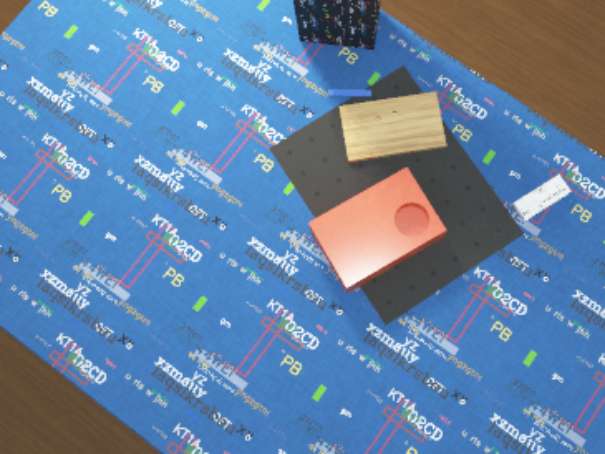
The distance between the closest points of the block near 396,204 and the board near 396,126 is 3.2 centimeters.
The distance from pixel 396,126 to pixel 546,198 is 22.7 centimeters.
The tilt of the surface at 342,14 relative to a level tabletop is 90°.
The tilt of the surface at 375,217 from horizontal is 0°.
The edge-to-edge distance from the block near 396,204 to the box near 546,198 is 10.5 centimeters.
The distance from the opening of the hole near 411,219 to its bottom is 2.2 centimeters.
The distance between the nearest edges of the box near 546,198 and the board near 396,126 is 12.1 centimeters.
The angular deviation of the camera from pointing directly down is 13°.
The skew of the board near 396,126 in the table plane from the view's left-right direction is 8°.
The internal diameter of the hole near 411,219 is 4.6 centimeters.
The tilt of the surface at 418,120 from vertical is 90°.
